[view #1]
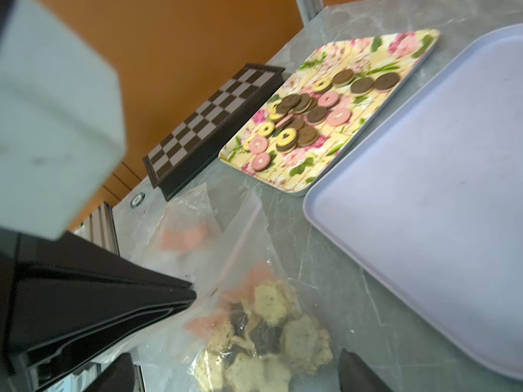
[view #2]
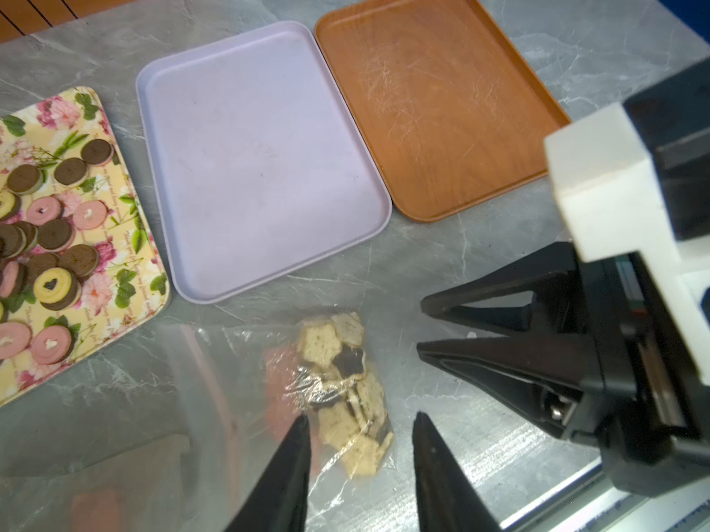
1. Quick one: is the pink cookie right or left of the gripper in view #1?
Right
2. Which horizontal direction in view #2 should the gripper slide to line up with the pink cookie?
Left
